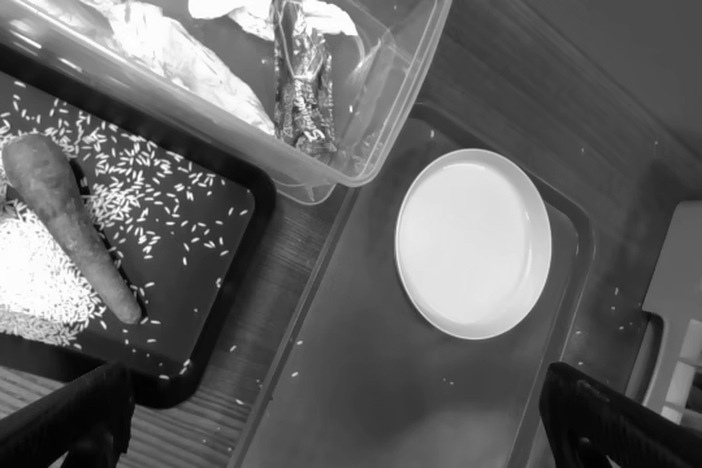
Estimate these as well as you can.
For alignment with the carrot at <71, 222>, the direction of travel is left.
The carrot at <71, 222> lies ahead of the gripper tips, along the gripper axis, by 18.9 centimeters.
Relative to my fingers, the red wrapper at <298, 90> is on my left.
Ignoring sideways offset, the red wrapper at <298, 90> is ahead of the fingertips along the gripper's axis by 30.0 centimeters.
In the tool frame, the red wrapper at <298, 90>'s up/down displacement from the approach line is 2.6 centimeters up.
